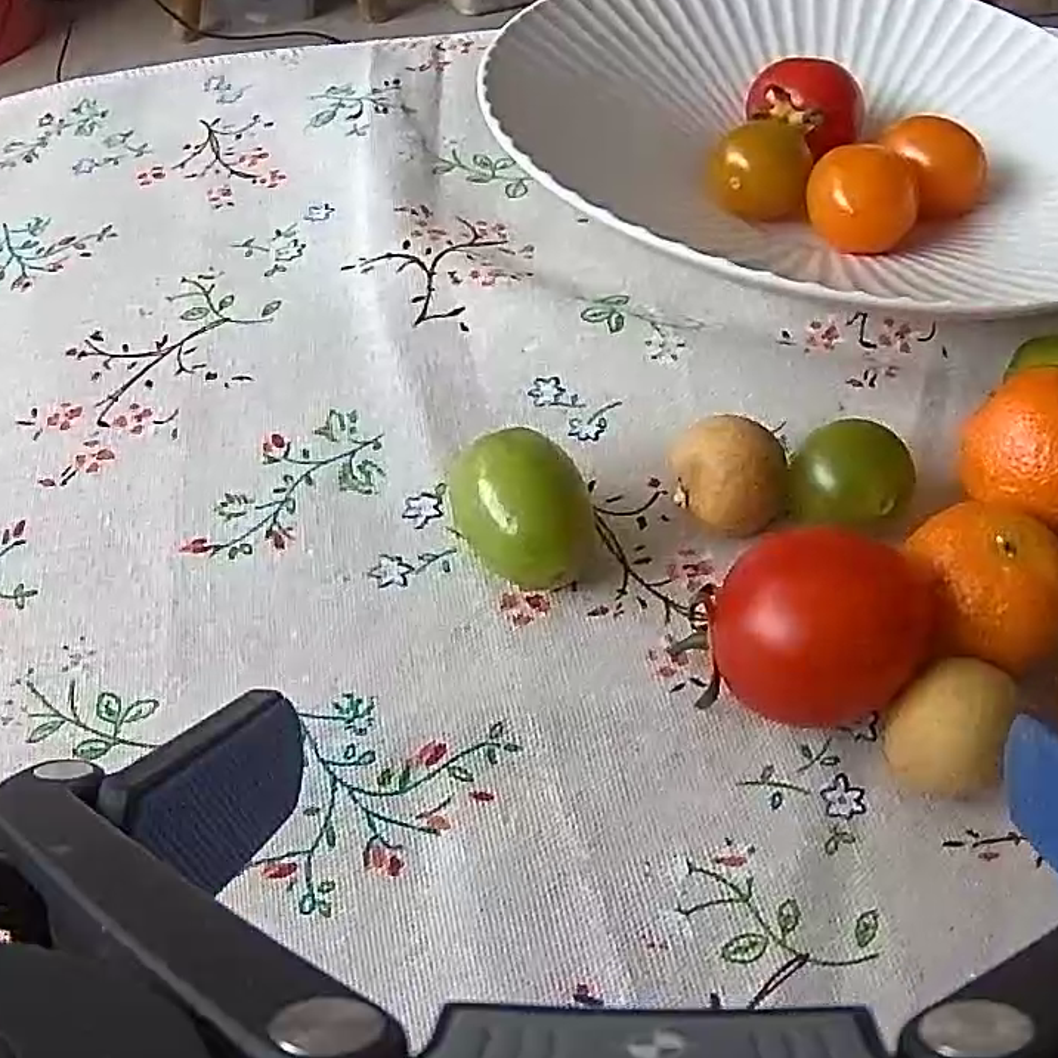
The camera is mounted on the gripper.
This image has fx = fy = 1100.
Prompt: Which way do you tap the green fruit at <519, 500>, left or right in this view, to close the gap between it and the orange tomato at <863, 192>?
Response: right

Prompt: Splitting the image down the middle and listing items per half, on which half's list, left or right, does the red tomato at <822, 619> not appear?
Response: left

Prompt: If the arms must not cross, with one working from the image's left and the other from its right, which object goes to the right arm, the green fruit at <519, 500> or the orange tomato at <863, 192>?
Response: the orange tomato

